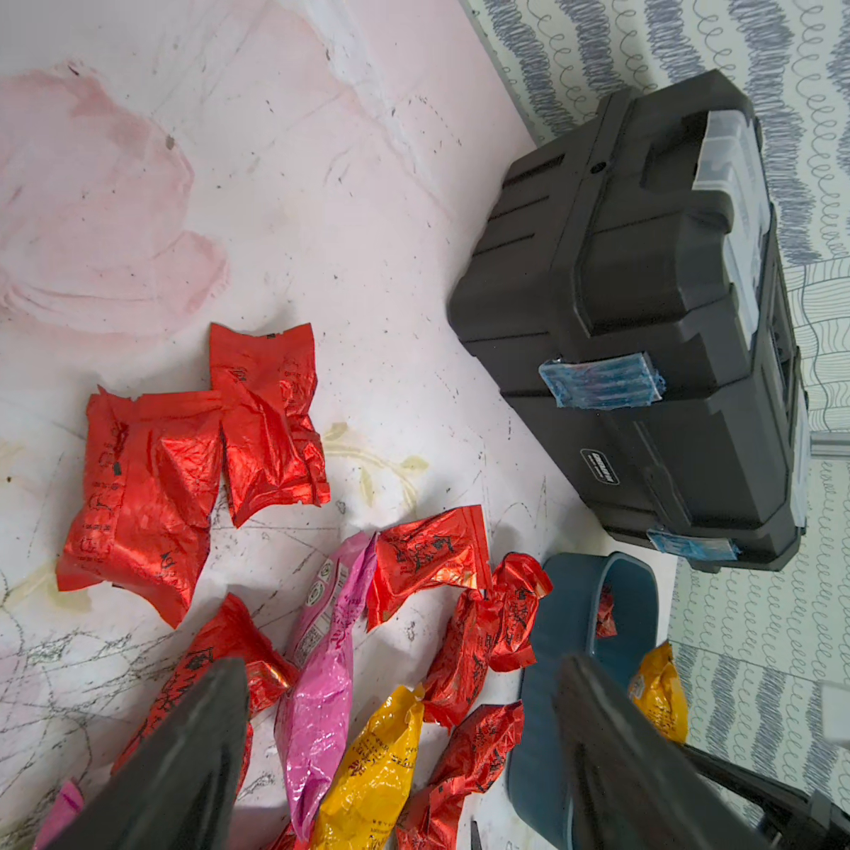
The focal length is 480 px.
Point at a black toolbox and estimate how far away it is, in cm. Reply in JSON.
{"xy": [603, 273], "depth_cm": 28.1}
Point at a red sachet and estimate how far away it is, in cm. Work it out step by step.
Pixel: (470, 766)
Edges: (437, 762), (485, 791)
Apparent size = √((485 - 437)² + (791 - 762)²) = 56 px
True size ≈ 4.1 cm
Depth = focal length · true size / apparent size = 480 · 4.1 / 56 = 35.1 cm
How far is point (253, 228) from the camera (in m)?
0.265
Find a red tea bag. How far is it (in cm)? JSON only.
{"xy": [263, 370], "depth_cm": 24.4}
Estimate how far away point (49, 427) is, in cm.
20.0
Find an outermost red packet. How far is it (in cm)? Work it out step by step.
Pixel: (154, 440)
Edges: (83, 488), (210, 512)
Apparent size = √((210 - 83)² + (512 - 488)²) = 129 px
True size ≈ 5.2 cm
Depth = focal length · true size / apparent size = 480 · 5.2 / 129 = 19.3 cm
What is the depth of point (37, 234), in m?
0.197
